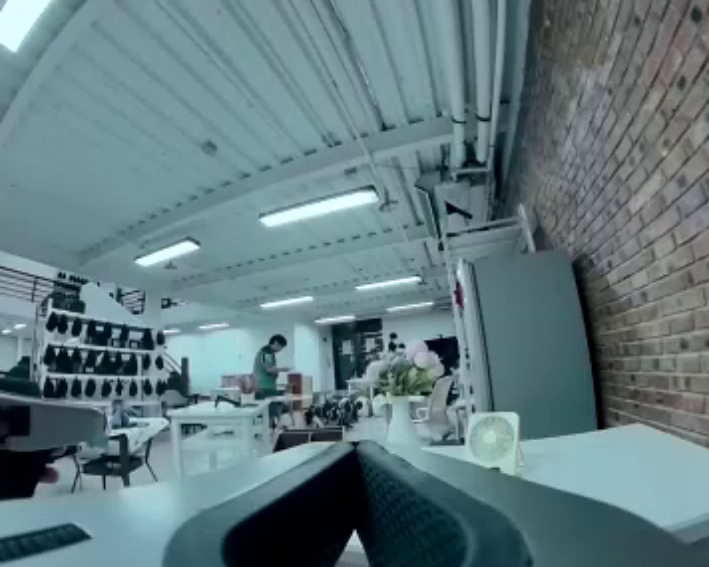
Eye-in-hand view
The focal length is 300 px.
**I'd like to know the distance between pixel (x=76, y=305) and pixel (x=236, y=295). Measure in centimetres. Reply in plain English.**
Pixel (x=76, y=305) and pixel (x=236, y=295) sit about 252.6 centimetres from each other.

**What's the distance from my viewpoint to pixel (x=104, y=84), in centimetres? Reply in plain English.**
Pixel (x=104, y=84) has a depth from the camera of 159.2 centimetres.

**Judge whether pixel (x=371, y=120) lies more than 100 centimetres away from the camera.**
Yes

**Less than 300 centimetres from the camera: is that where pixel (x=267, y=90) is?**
Yes

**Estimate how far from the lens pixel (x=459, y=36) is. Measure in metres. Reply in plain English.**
The distance from the camera to pixel (x=459, y=36) is 1.261 metres.

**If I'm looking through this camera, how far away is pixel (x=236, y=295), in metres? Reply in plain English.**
The estimated depth of pixel (x=236, y=295) from the camera is 4.707 metres.

